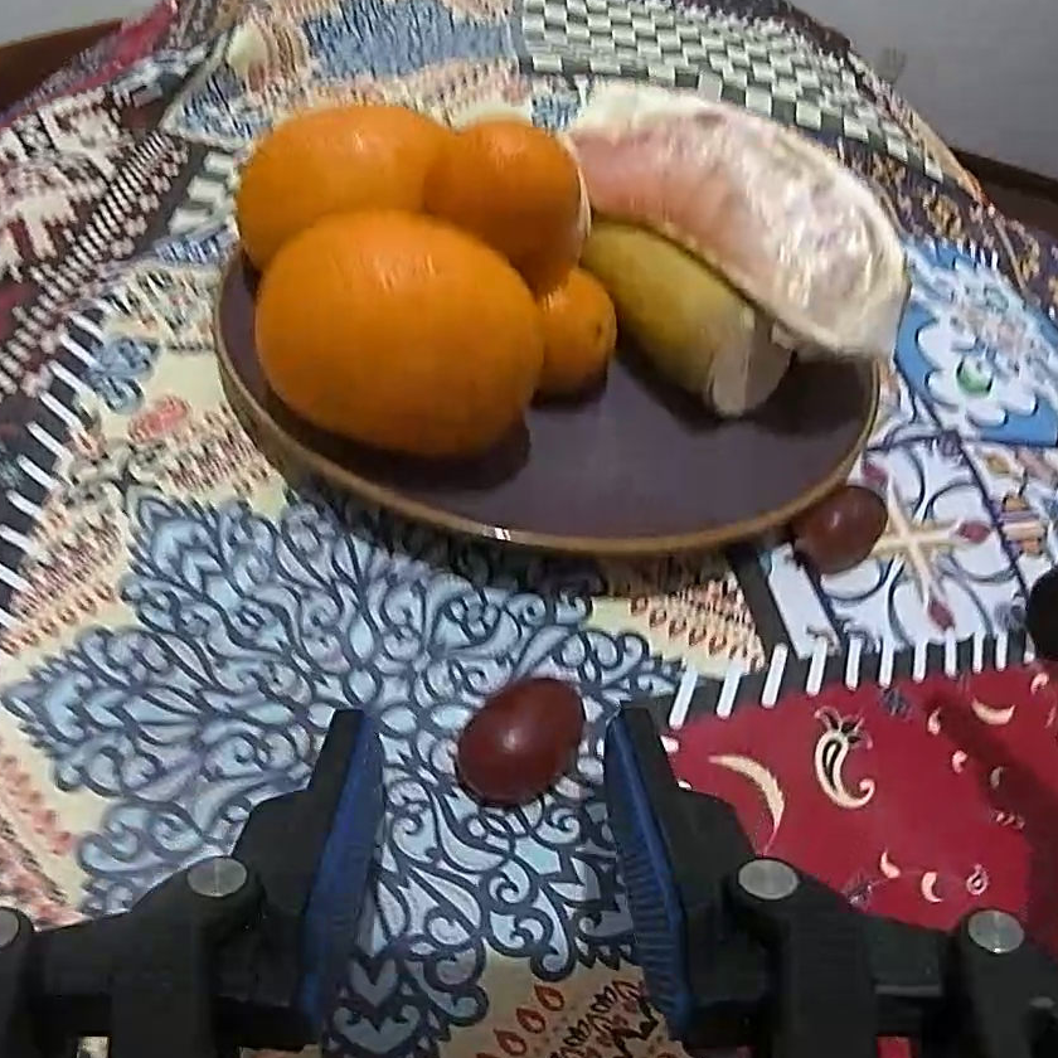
In the real world, how wide is the small dark red fruit at (519,745)?
Answer:
0.019 m
farther from camera: the small dark red fruit at (519,745) or the small peeled segment at (743,193)?
Answer:
The small peeled segment
What's the camera depth reading for the brown plate?
Answer:
0.189 m
How long is the small dark red fruit at (519,745) in reality?
Answer:
0.027 m
In this picture, how far from the camera is the patterned cloth at (15,630)?
Answer:
0.142 m
